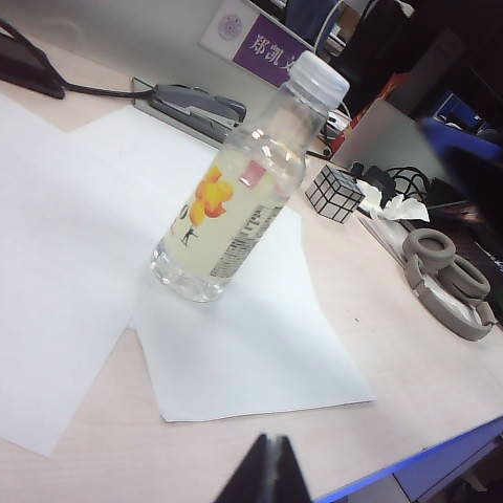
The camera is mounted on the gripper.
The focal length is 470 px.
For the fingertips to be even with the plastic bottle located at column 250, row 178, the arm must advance 24 centimeters.
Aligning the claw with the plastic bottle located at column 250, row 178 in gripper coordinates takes 4 centimeters to the left and 3 centimeters down.
